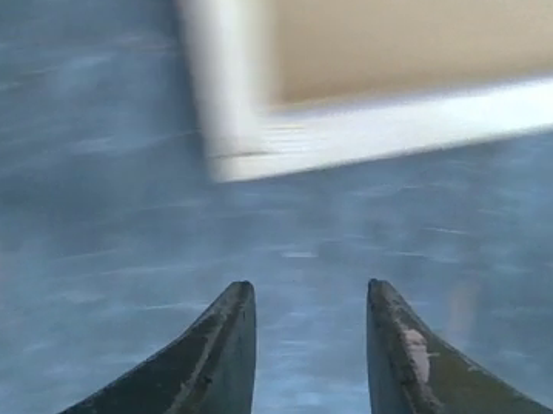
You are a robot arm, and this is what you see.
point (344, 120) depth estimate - 19.4 cm
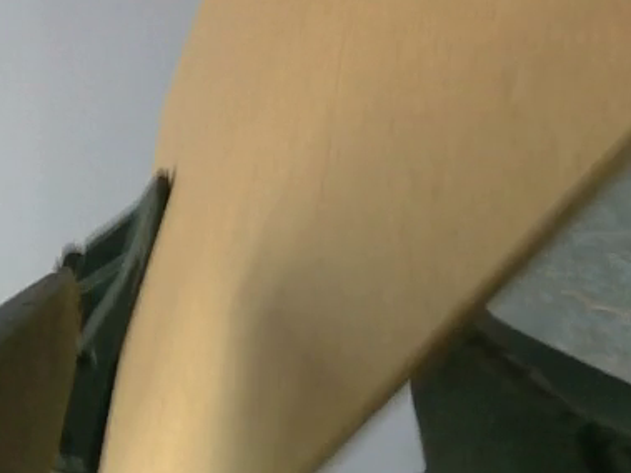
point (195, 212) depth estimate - 23.8 cm
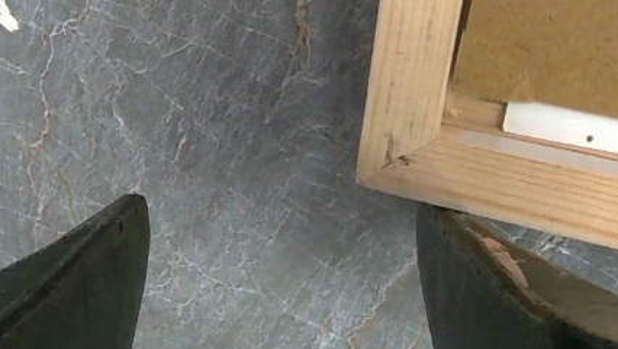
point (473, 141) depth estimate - 12.5 cm
